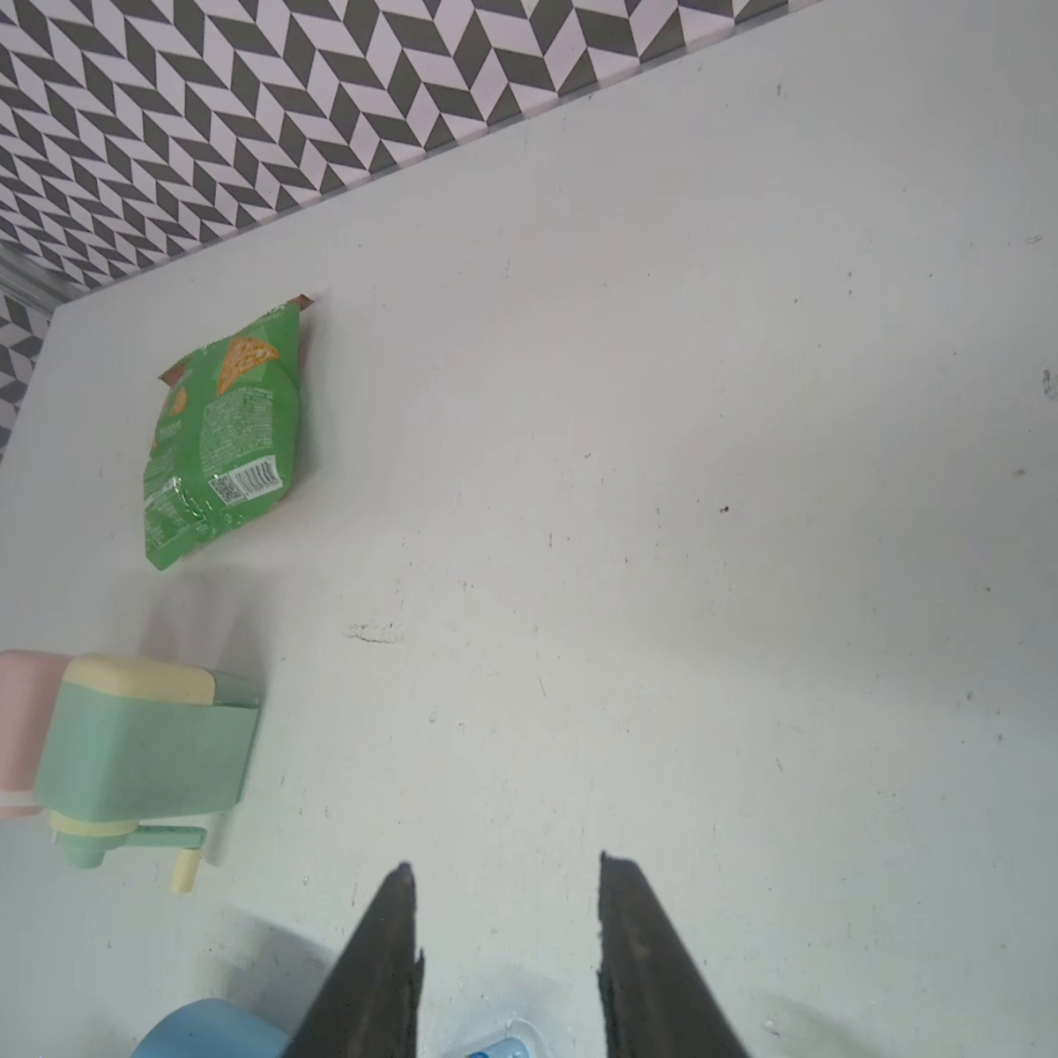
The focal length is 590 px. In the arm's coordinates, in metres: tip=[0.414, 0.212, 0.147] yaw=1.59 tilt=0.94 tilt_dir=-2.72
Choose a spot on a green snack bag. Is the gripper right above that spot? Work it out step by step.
Green snack bag: pixel (219, 468)
Where the gripper would land: (662, 840)
Error right in the picture ≈ -0.214 m
Error up in the picture ≈ 0.171 m
Picture right, in the arm's axes = (cos(yaw), sin(yaw)) = (cos(1.59), sin(1.59)) = (-0.019, 1.000)
Picture up, in the arm's axes = (-sin(yaw), cos(yaw)) = (-1.000, -0.019)
Move = error right × picture right + error up × picture up = -0.214 × (-0.019, 1.000) + 0.171 × (-1.000, -0.019) = (-0.167, -0.217) m
New position = tip + move = (0.414, 0.212) + (-0.167, -0.217) = (0.247, -0.005) m
Length of the move = √((-0.167)² + (-0.217)²) = 0.274 m
Lined up (within 0.02 m)? 0.274 ≥ 0.02, so no
